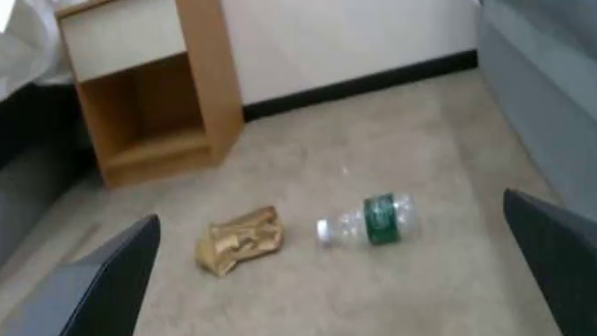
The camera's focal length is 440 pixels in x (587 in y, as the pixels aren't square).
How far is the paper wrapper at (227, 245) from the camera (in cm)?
82.8
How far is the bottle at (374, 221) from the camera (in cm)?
78.9
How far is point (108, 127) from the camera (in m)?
1.413
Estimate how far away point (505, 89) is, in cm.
102.8
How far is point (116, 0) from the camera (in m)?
1.198
